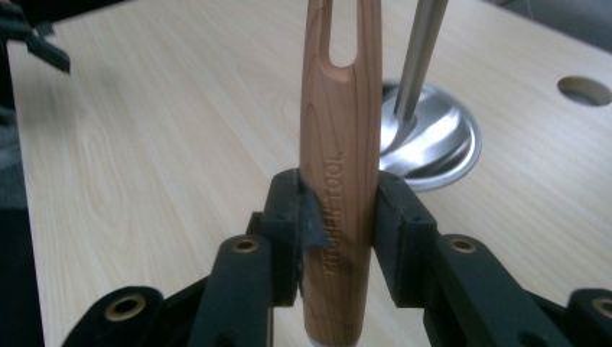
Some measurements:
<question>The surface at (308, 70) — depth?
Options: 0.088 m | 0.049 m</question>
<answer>0.088 m</answer>
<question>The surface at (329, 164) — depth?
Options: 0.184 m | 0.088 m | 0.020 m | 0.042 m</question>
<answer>0.088 m</answer>
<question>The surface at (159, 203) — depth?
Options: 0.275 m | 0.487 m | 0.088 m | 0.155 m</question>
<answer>0.275 m</answer>
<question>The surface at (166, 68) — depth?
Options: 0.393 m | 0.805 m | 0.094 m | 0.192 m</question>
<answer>0.393 m</answer>
